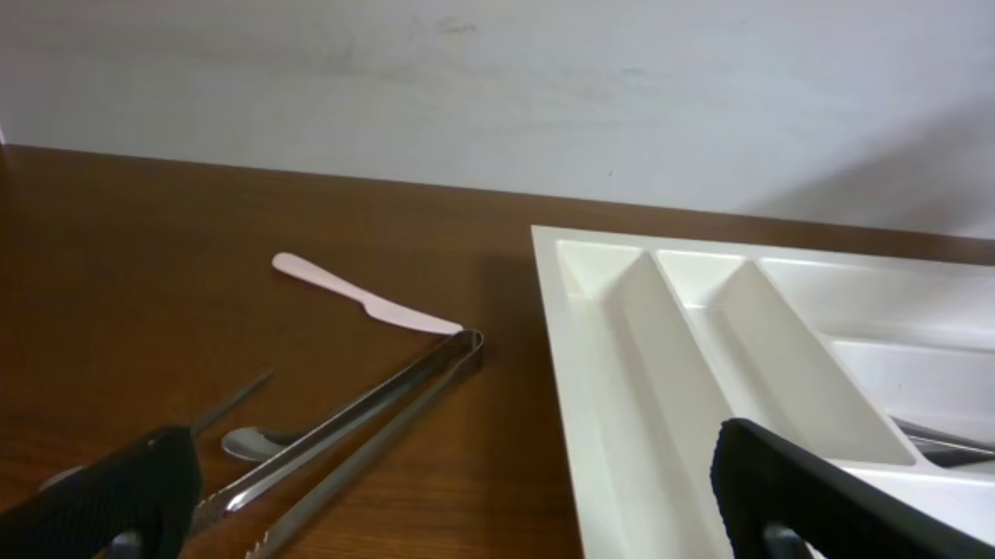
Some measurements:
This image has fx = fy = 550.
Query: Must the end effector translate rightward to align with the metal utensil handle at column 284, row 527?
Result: no
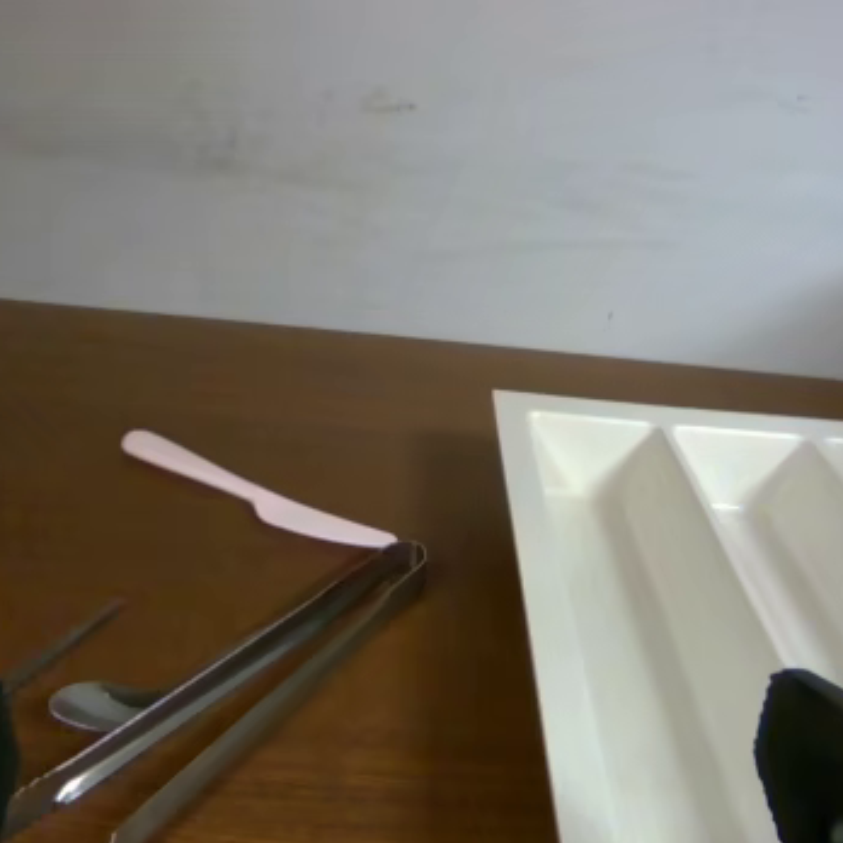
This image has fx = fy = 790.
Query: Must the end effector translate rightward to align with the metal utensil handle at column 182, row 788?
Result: no
